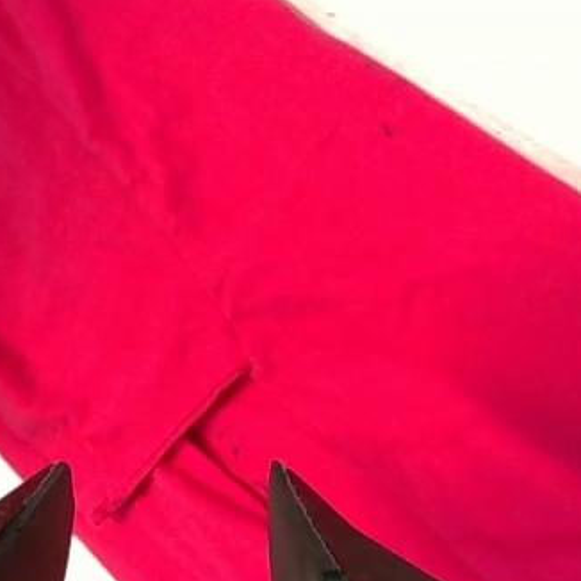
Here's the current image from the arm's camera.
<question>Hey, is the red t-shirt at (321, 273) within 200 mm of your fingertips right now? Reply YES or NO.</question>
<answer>YES.</answer>
